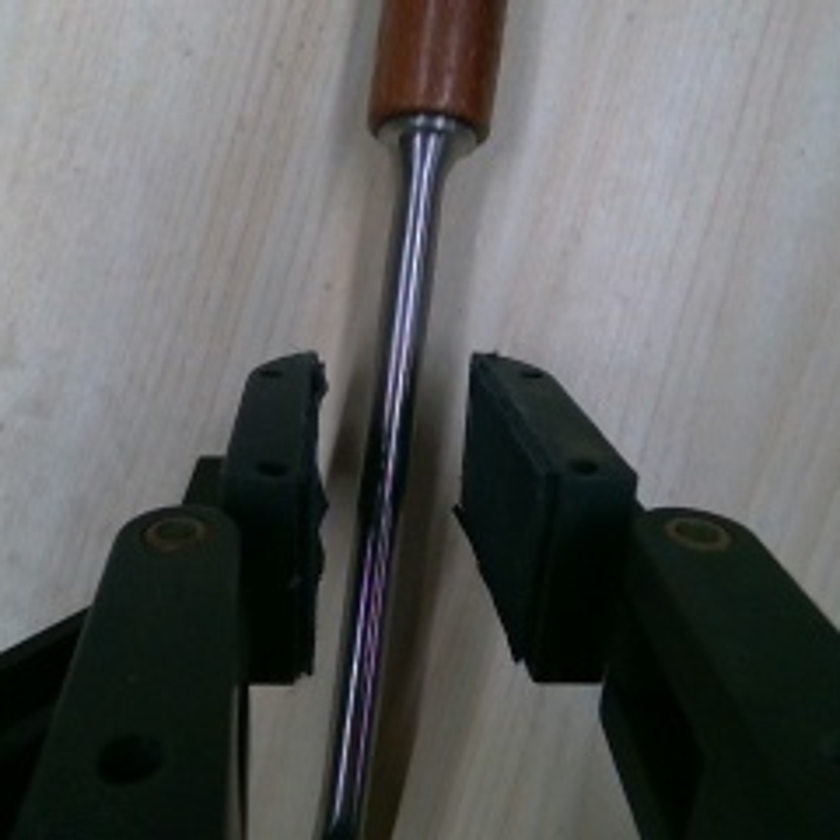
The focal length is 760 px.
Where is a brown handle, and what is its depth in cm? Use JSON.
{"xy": [432, 75], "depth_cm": 9.2}
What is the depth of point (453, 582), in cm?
12.2
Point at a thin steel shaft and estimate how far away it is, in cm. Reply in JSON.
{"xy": [428, 138], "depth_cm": 9.6}
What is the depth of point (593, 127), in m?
0.12
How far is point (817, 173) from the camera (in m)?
0.12
